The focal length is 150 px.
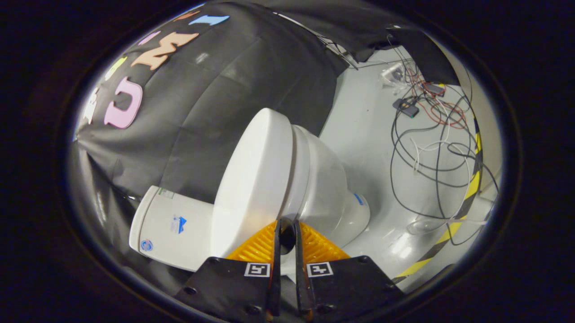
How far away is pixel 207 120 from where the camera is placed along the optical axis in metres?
0.561

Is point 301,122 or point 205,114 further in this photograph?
point 301,122

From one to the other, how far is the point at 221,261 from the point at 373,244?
431mm

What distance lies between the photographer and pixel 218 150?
0.642 metres

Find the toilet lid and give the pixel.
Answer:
(255, 179)

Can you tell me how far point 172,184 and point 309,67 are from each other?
1070 mm

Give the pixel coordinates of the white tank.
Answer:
[170, 224]

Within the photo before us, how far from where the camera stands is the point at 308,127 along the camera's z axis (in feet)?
2.624

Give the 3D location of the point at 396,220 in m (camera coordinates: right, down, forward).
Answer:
(0.301, 0.175, 0.312)

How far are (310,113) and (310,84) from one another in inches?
7.92

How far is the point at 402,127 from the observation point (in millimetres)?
423

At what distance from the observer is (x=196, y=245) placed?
1.037ft

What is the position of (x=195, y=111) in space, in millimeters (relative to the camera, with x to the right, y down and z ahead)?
(-432, -292, 514)

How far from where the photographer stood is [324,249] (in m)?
0.092

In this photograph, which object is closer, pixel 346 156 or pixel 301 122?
pixel 346 156

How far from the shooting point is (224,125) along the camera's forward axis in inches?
23.87

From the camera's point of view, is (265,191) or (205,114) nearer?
(265,191)

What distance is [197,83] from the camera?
18.07 inches

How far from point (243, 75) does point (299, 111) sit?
372 mm

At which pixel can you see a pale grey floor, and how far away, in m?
(368, 129), 0.559 m
